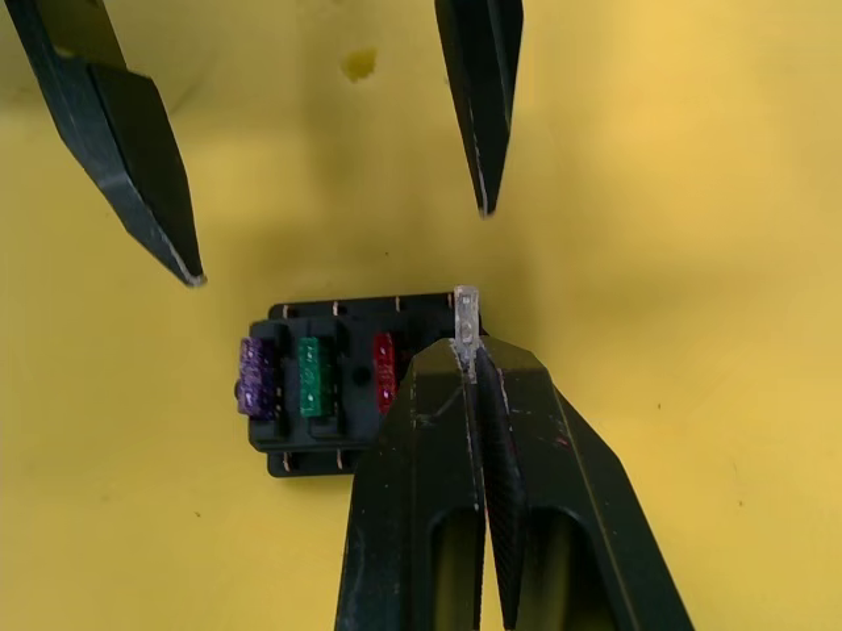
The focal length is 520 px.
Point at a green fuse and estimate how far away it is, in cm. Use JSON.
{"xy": [313, 358], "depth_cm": 12.6}
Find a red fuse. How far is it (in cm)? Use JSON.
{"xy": [384, 345], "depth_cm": 12.6}
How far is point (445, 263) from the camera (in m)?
0.156
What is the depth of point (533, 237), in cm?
15.5
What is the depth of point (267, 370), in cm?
12.9
